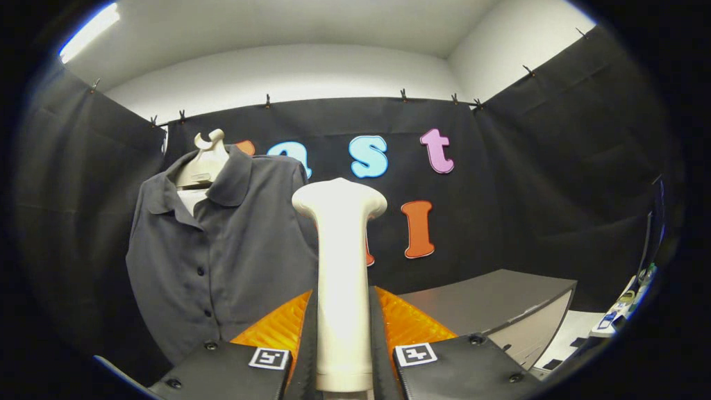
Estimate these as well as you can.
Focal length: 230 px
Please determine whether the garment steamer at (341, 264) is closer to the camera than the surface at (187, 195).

Yes

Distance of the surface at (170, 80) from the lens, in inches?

56.7 inches

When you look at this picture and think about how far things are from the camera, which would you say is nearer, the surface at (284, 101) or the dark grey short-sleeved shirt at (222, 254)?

The dark grey short-sleeved shirt at (222, 254)

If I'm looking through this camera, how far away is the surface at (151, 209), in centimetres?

34.2 centimetres

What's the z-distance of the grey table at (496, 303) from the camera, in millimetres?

411 millimetres

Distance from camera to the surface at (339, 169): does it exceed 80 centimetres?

Yes

